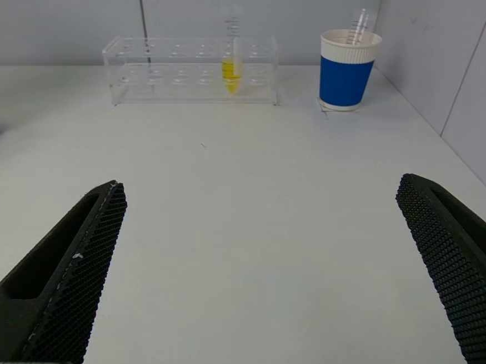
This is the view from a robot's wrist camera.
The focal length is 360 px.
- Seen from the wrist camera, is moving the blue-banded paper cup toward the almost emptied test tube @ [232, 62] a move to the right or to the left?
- Left
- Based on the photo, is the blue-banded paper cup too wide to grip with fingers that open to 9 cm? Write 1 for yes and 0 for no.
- 0
